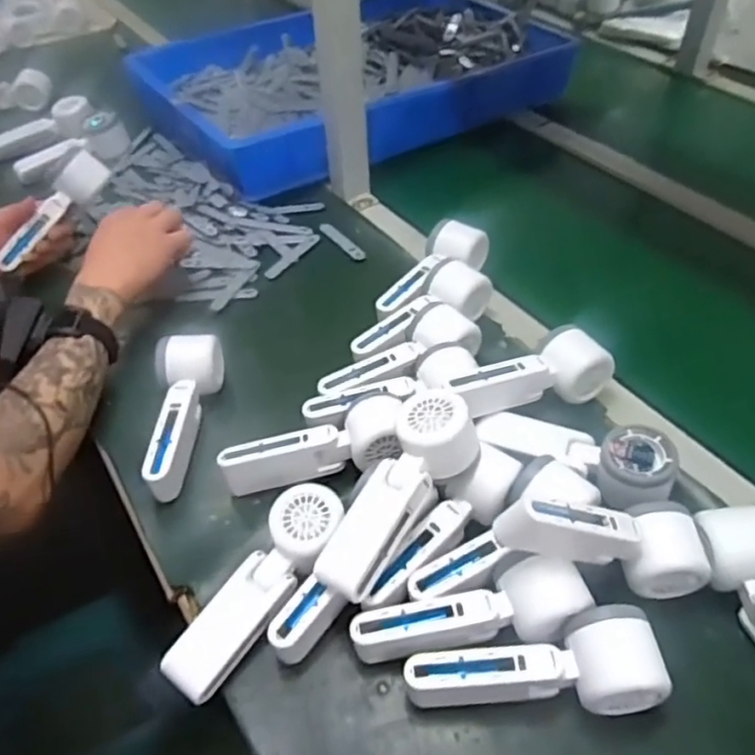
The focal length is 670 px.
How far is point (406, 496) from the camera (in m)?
0.484
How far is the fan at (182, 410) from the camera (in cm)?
61.2
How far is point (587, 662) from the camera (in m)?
0.428
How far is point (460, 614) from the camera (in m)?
0.459
